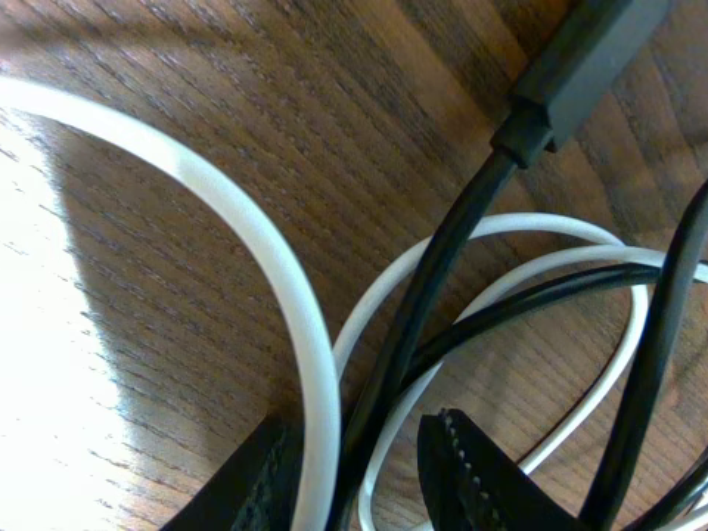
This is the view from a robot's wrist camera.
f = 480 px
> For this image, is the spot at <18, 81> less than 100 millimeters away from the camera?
Yes
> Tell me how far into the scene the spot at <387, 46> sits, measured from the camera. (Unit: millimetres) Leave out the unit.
71
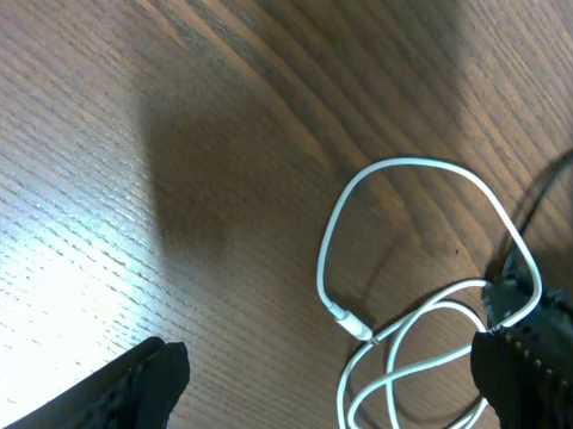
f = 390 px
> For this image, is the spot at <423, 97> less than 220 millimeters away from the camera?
Yes
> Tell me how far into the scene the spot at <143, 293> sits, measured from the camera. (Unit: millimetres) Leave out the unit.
159
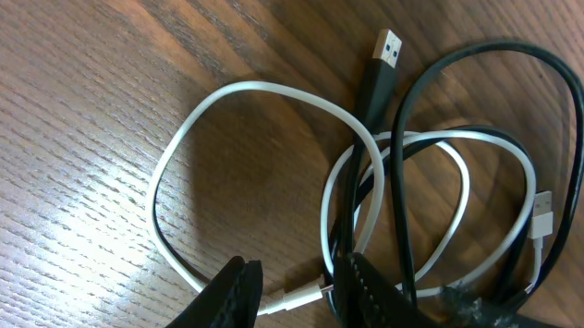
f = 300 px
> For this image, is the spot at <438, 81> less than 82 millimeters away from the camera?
No
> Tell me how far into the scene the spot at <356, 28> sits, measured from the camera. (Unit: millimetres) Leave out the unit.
120
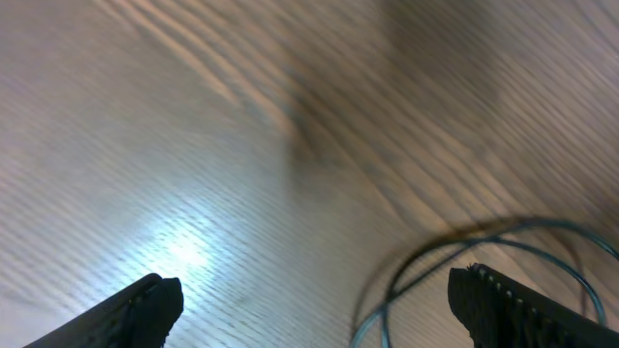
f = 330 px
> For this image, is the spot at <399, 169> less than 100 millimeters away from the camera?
No
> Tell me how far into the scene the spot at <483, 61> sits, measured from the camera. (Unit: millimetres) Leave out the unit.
227
